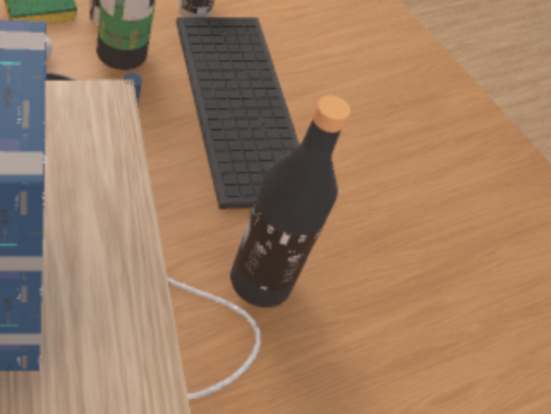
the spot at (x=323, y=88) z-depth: 1.22m.
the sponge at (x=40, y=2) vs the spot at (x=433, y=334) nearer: The spot at (x=433, y=334).
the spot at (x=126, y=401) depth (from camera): 0.42m.
